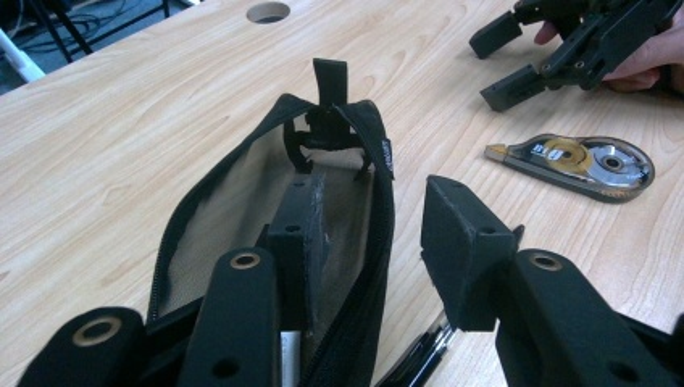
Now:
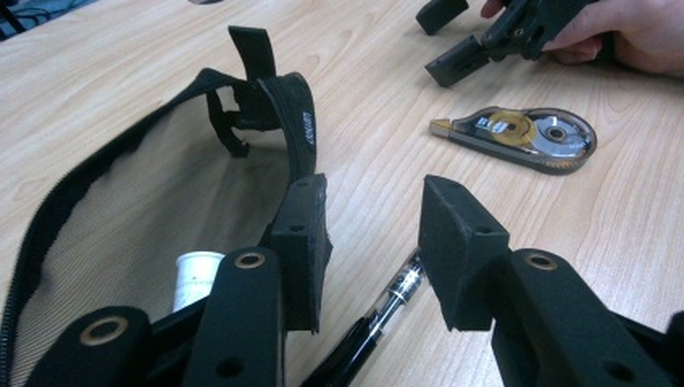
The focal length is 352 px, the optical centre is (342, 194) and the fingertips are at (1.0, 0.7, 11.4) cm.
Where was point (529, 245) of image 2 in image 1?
[585, 272]
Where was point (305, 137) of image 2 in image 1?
[386, 165]
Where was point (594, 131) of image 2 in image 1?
[652, 162]
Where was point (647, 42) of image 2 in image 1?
out of view
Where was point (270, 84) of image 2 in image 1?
[347, 111]
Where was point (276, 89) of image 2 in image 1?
[353, 116]
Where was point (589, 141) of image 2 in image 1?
[647, 172]
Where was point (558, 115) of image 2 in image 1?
[615, 144]
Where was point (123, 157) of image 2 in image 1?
[223, 178]
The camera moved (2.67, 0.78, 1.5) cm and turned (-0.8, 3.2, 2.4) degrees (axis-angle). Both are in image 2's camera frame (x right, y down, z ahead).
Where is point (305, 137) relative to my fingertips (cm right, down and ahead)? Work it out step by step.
In image 1: (386, 165)
Lens distortion: small
Without the rotation = (386, 165) rotated by (0.8, -3.2, -2.4) degrees = (365, 159)
Parallax in x = 365 - 305 = 60 px
Pixels from centre = 365 - 342 = 23 px
Depth = (focal length * move right - pixels from centre * move ahead) / parallax = (352 * 2.67 - 23 * 1.5) / 60 = (939.84 - 34.5) / 60 = 905.34 / 60 = 15.1 cm
Right of the camera = (x - centre x) * depth / focal length = (305 - 342) * 15.1 / 352 = -1.6 cm
Down from the camera = (y - centre y) * depth / focal length = (137 - 194) * 15.1 / 352 = -2.4 cm
Offset = (right, down, depth) - fingertips = (-1.6, -2.4, 15.1) - (1.0, 0.7, 11.4) = (-2.6, -3.1, 3.7) cm
Between the fingers? no
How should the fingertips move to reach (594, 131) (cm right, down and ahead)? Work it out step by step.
In image 1: (652, 162)
Lens distortion: small
Without the rotation = (652, 162) rotated by (0.8, -3.2, -2.4) degrees = (618, 147)
Parallax in x = 618 - 594 = 24 px
Pixels from centre = 618 - 342 = 276 px
Depth = (focal length * move right - pixels from centre * move ahead) / parallax = (352 * 2.67 - 276 * 1.5) / 24 = (939.84 - 414) / 24 = 525.84 / 24 = 21.9 cm
Right of the camera: about 15.9 cm
Down from the camera: about -4.0 cm
Offset = (right, down, depth) - fingertips = (15.9, -4.0, 21.9) - (1.0, 0.7, 11.4) = (14.9, -4.7, 10.5) cm
Between the fingers? no
